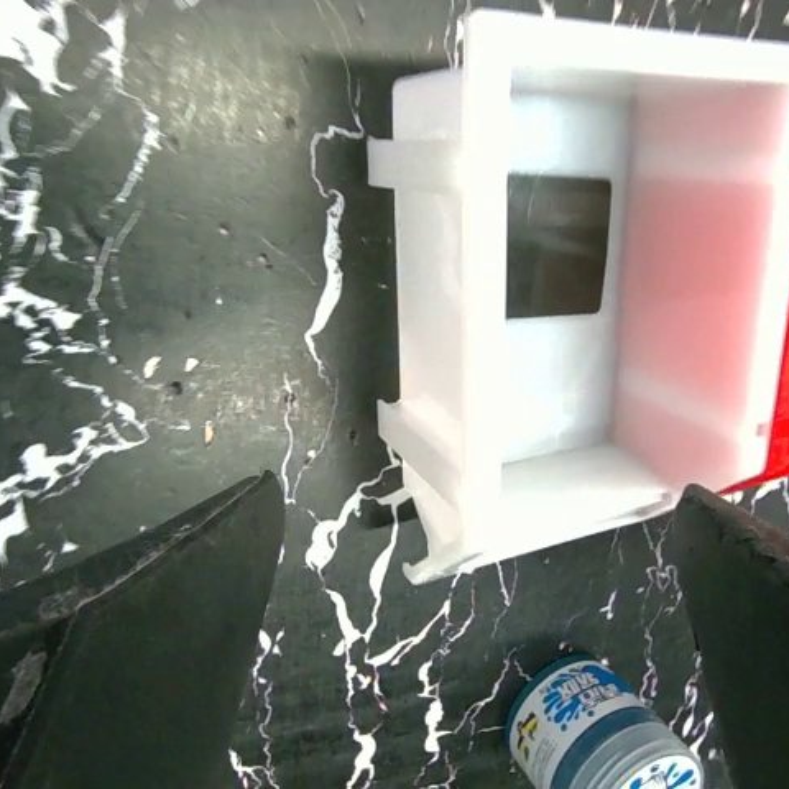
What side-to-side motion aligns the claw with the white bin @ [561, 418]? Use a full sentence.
Relative to the jaws, the side-to-side position of the white bin @ [561, 418] is 3.5 cm to the right.
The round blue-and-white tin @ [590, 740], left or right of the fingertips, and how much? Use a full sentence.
The lateral move that lines the hand up with the round blue-and-white tin @ [590, 740] is 4.9 cm to the right.
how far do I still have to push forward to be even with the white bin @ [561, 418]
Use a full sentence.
Along where the gripper points, the separation between its tips and the white bin @ [561, 418] is 10.7 cm.
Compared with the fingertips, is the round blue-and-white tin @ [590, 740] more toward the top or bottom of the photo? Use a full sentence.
The round blue-and-white tin @ [590, 740] is closer to the bottom edge than the fingertips.
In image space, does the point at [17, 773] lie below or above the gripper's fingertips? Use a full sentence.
In the camera image, the point at [17, 773] is below the gripper's fingertips.
